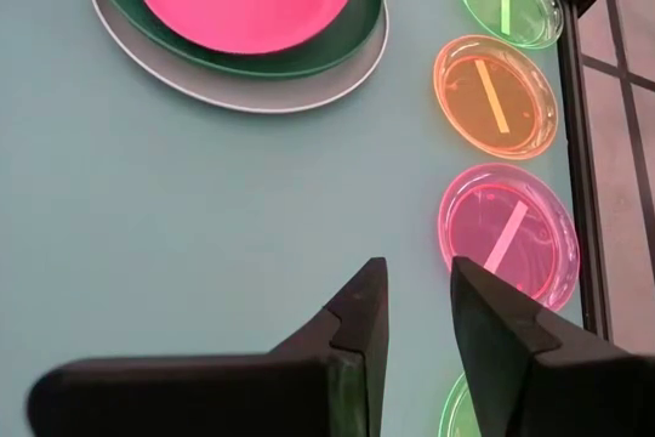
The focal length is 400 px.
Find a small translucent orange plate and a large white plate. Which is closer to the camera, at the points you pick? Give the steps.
Small translucent orange plate: pixel (493, 89), depth ≈ 45.0 cm
Large white plate: pixel (237, 92), depth ≈ 34.0 cm
Comparison: 34.0 < 45.0
Answer: large white plate
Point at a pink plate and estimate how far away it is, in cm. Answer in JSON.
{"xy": [233, 26], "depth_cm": 34.3}
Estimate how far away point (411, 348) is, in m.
0.326
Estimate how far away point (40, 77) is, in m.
0.302
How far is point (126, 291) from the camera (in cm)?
27.3
